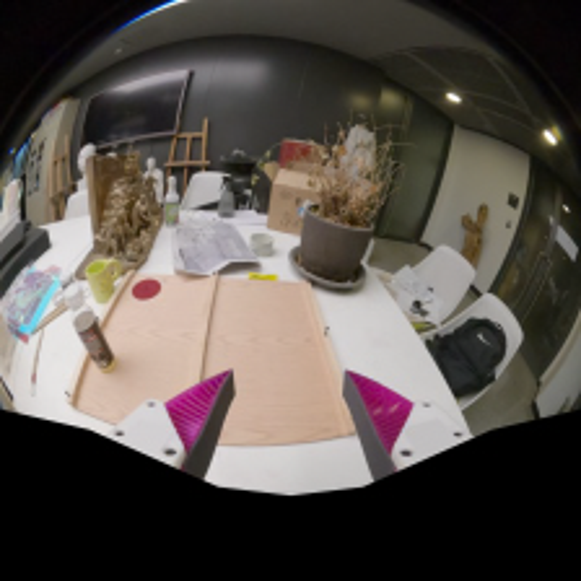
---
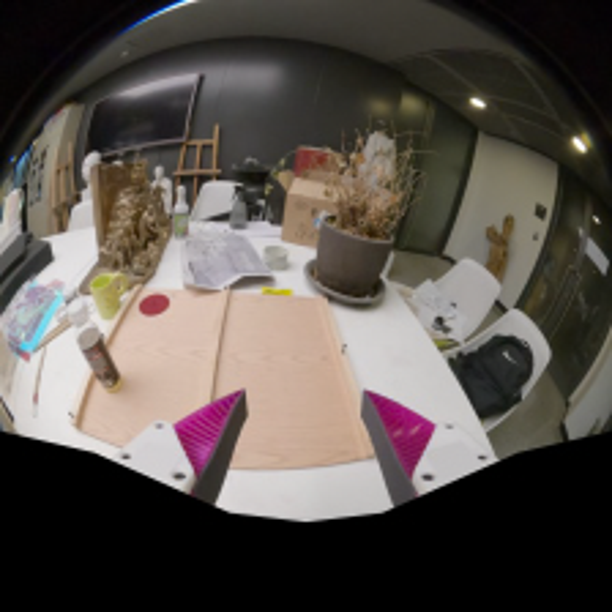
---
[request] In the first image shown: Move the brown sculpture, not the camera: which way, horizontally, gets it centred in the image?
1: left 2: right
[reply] 2
